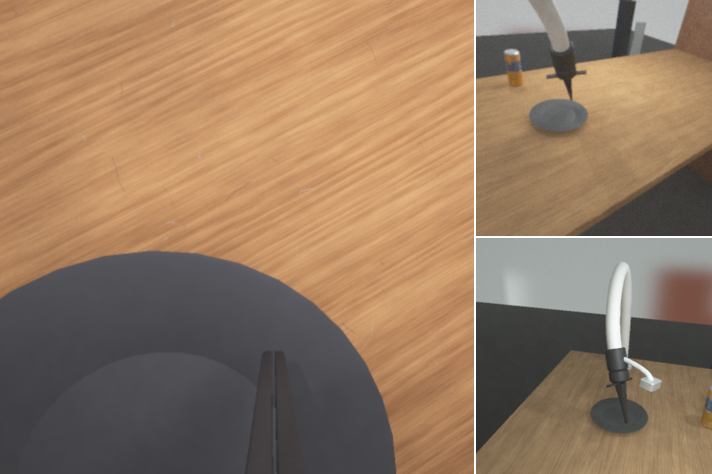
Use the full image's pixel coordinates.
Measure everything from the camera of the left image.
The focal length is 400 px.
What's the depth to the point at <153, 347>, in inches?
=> 6.2 inches
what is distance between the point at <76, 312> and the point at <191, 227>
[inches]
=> 2.0 inches
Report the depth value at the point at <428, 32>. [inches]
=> 6.6 inches
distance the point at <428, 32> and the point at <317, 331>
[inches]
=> 5.5 inches
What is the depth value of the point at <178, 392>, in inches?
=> 6.3 inches
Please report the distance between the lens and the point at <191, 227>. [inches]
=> 6.4 inches
